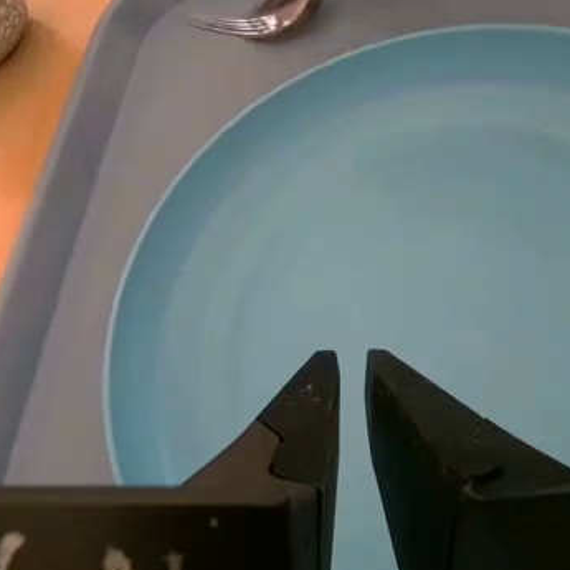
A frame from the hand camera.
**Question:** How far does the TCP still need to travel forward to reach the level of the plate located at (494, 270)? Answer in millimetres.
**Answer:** 102 mm

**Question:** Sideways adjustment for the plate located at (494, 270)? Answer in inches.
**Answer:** Right 2.5 in

